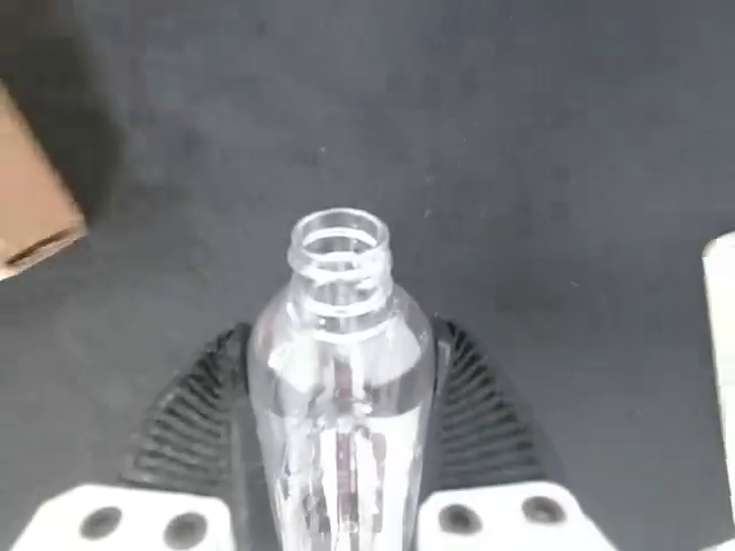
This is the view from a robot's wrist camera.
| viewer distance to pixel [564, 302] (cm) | 22 |
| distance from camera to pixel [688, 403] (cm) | 24 |
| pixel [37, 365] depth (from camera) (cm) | 23 |
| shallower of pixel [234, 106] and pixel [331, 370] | pixel [331, 370] |
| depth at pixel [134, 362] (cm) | 23 |
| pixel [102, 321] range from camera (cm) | 22 |
